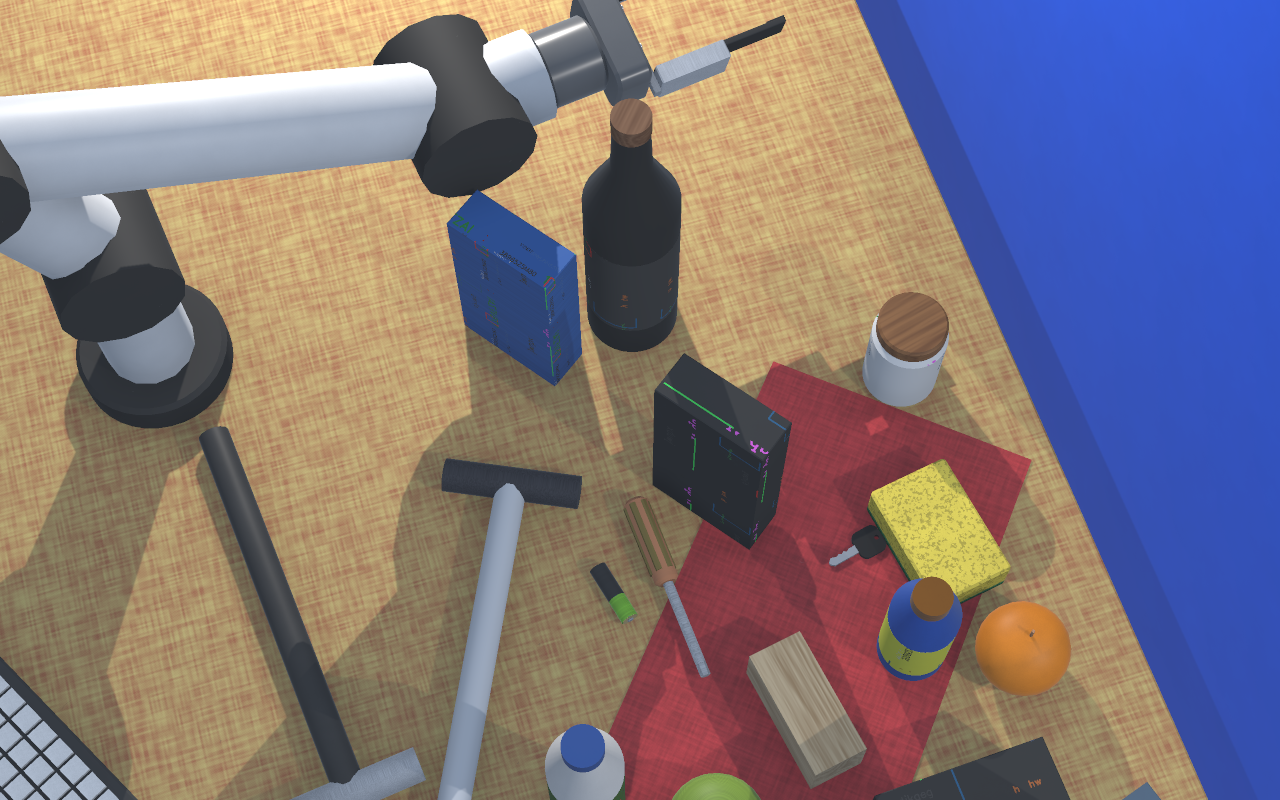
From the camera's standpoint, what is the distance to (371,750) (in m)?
1.483

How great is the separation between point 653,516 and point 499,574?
0.431 feet

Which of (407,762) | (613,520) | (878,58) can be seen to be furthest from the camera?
(878,58)

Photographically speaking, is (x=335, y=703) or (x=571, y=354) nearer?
(x=335, y=703)

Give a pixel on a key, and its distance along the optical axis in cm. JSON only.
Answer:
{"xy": [862, 545], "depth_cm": 154.7}

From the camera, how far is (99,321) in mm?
1428

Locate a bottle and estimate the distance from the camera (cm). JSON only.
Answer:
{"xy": [919, 628], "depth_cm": 141.7}

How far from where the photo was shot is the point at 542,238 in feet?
4.824

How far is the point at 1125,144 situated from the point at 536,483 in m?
0.614

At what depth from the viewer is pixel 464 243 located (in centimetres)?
148.6

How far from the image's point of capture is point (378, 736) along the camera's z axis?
148.7 centimetres

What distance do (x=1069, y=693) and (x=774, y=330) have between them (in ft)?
1.257

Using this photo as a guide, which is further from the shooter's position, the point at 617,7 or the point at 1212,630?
the point at 1212,630

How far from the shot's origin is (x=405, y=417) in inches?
62.93

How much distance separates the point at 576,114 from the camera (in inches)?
67.76

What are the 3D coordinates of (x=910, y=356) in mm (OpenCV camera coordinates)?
(211, -34, 1515)

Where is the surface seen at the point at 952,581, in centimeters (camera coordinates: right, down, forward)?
(24.2, 14.1, 150.2)

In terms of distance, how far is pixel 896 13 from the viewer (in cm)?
224.0

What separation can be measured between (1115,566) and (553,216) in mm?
761
